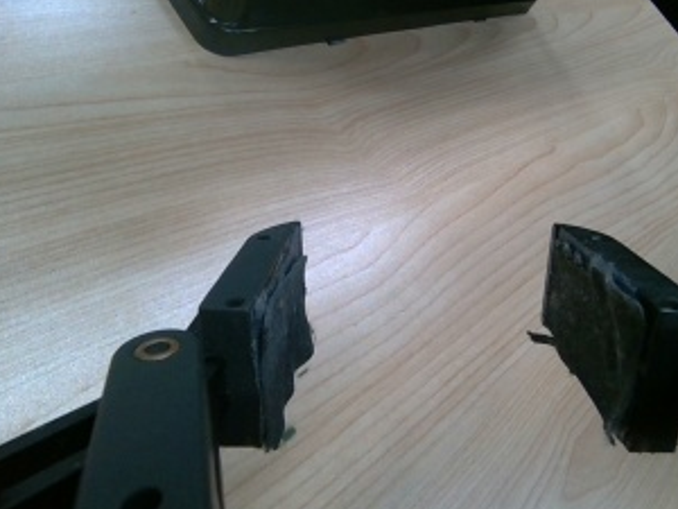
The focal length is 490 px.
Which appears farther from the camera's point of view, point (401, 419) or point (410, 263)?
point (410, 263)

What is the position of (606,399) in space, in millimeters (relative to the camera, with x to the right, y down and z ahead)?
(46, 25, 80)

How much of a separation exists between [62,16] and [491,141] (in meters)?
0.203

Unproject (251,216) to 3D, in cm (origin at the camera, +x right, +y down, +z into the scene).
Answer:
(-3.1, -1.4, 18.3)

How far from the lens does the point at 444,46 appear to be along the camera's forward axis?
11.25 inches

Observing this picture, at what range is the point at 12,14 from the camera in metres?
0.181

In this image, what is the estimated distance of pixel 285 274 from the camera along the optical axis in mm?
93

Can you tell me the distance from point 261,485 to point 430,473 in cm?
5.9

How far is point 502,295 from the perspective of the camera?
0.217m

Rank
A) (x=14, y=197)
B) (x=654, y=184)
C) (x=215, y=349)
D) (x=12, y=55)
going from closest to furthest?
1. (x=215, y=349)
2. (x=14, y=197)
3. (x=12, y=55)
4. (x=654, y=184)

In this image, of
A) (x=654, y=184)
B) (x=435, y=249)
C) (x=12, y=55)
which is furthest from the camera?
(x=654, y=184)

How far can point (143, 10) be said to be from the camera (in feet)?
0.676

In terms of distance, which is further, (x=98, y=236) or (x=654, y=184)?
(x=654, y=184)

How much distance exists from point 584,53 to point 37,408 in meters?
0.404

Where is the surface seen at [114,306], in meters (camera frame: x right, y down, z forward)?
(-0.067, 0.016, 0.152)

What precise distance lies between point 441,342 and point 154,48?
0.163m

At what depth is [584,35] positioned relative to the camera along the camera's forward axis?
378 millimetres

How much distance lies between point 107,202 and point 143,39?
0.251ft

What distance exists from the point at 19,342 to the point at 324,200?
11.1 centimetres

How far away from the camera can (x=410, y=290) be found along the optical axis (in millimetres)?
198

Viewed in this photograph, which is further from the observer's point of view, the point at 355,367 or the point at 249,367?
the point at 355,367

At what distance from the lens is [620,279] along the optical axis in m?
0.077

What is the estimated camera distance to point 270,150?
20.1 cm
